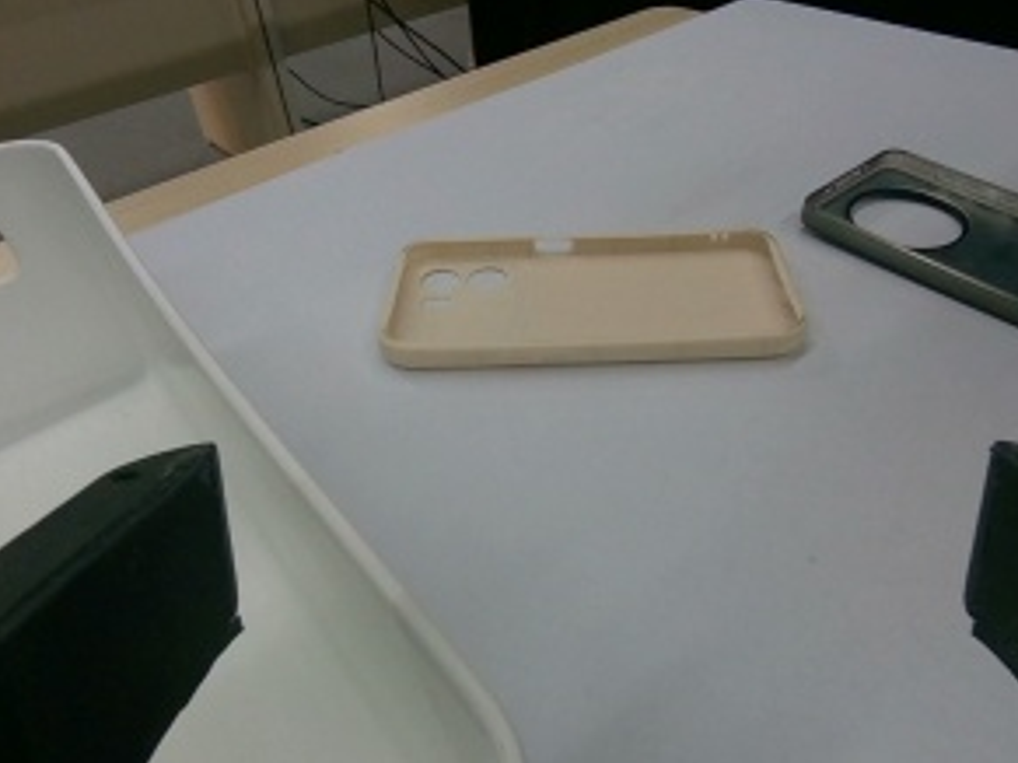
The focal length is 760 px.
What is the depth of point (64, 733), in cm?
6.2
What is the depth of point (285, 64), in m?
1.644
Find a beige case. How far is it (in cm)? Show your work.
Location: (617, 299)
Edge pixels: (388, 306), (790, 293)
Span in pixels = sqrt((790 - 388)^2 + (306 - 293)^2) = 402 px
True span: about 17.0 cm
Depth = focal length * true span / span in pixels = 760 * 17.0 / 402 = 32.1 cm
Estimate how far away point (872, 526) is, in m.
0.234
